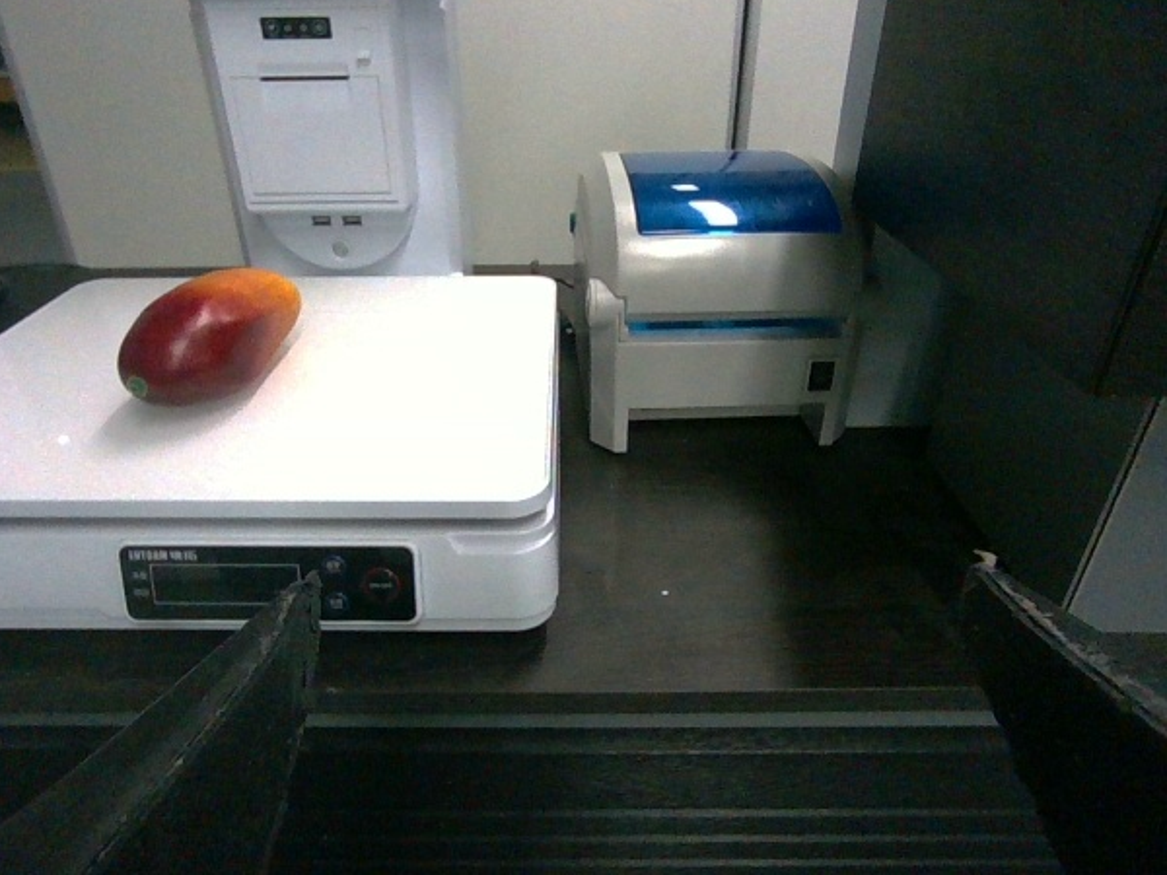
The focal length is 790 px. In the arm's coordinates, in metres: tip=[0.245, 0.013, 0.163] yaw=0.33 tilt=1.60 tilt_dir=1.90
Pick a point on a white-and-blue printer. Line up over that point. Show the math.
White-and-blue printer: pixel (720, 292)
Spot straight below the gripper: below the picture
Error right in the picture ≈ 0.086 m
Error up in the picture ≈ 0.381 m
Picture right, in the arm's axes = (cos(yaw), sin(yaw)) = (cos(0.33), sin(0.33)) = (0.946, 0.324)
Picture up, in the arm's axes = (-sin(yaw), cos(yaw)) = (-0.324, 0.946)
Move = error right · picture right + error up · picture up = 0.086 · (0.946, 0.324) + 0.381 · (-0.324, 0.946) = (-0.042, 0.388) m
New position = tip + move = (0.245, 0.013) + (-0.042, 0.388) = (0.203, 0.401) m
Length of the move = √((-0.042)² + 0.388²) = 0.390 m
Lined up before moving (within 0.02 m)? 0.390 ≥ 0.02, so no
